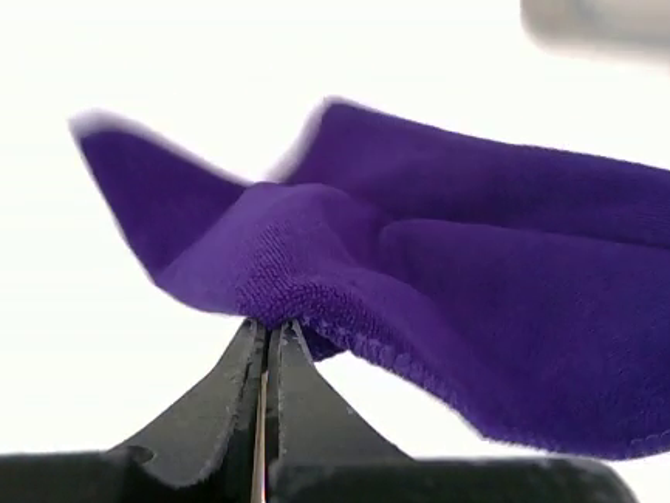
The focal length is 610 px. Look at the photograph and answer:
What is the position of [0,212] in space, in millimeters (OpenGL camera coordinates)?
(-172, 20, -301)

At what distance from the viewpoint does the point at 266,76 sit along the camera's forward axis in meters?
0.334

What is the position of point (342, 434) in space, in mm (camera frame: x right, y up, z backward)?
(1, -24, -81)

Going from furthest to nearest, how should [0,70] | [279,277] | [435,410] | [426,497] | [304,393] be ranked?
[435,410]
[0,70]
[279,277]
[304,393]
[426,497]

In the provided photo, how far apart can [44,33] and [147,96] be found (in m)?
0.061

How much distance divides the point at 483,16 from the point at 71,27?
0.789 feet

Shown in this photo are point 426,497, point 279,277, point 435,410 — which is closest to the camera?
point 426,497

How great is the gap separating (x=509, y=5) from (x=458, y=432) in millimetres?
268

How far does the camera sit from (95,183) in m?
0.307

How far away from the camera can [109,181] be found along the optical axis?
30.4cm

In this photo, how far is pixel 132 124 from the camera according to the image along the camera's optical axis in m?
0.316

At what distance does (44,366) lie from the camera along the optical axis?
0.313 metres

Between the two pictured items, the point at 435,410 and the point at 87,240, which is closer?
the point at 87,240

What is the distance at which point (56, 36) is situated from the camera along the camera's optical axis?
30.2 cm

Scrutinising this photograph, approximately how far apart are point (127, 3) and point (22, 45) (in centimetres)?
5.8

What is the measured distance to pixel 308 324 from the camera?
146 millimetres

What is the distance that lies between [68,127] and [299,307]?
22.3 centimetres

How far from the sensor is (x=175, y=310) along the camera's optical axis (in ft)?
1.083

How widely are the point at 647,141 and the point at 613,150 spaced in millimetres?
28

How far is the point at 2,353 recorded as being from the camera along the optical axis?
30.7 centimetres

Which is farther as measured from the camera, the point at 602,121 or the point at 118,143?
the point at 602,121

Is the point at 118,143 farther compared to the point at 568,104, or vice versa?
the point at 568,104

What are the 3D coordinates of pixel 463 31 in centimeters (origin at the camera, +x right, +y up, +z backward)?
(7.8, 13.4, -36.6)
